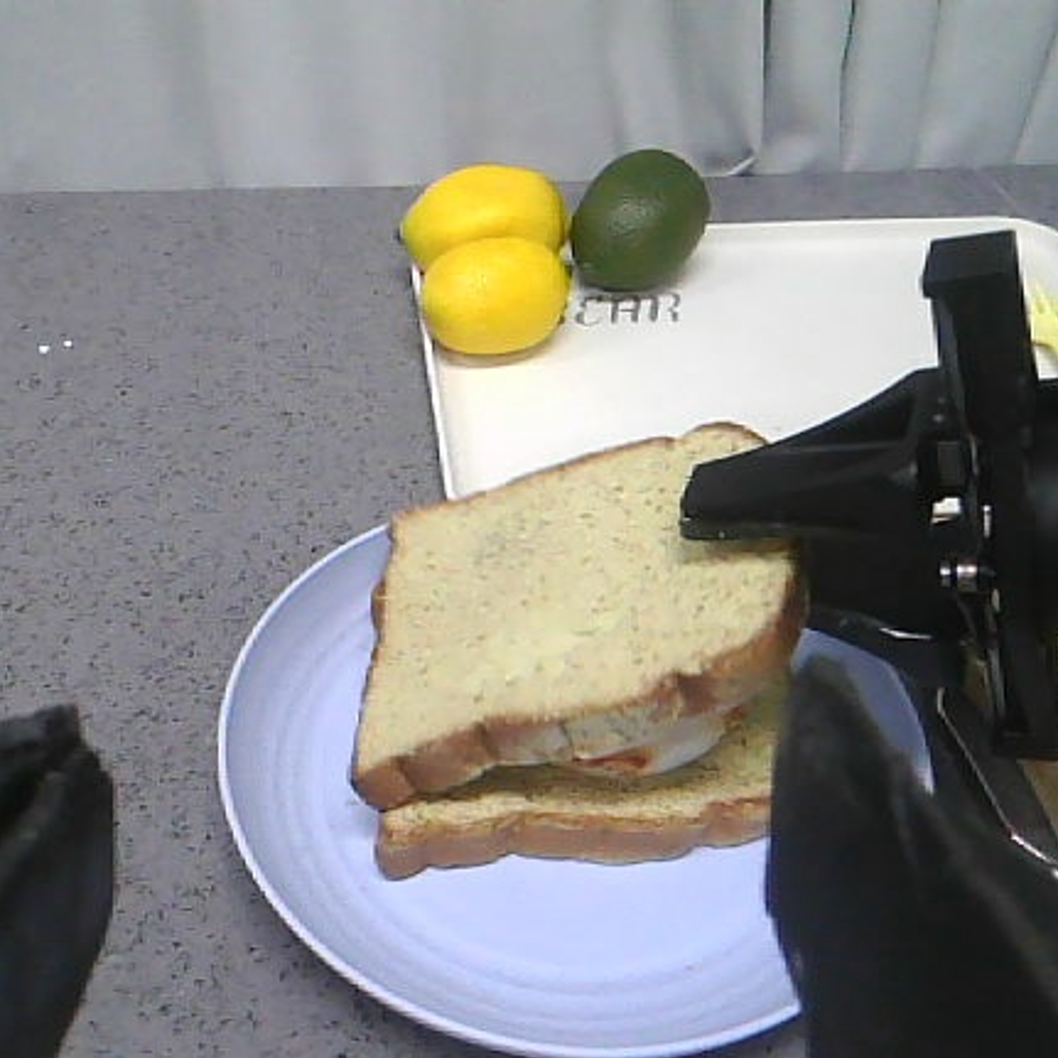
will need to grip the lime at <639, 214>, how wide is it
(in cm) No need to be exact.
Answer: 7cm
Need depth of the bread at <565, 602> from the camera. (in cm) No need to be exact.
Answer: 37cm
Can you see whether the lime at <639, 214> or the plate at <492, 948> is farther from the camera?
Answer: The lime
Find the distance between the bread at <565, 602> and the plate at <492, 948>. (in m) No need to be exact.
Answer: 0.10m
